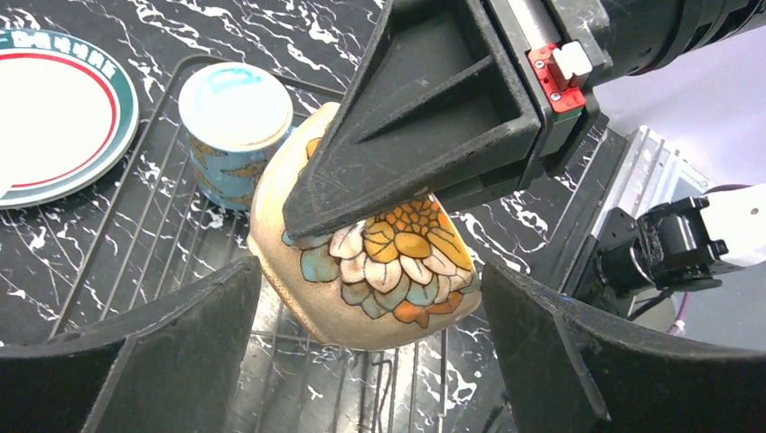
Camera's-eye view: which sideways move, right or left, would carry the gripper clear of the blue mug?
right
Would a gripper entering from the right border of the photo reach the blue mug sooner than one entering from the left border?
no
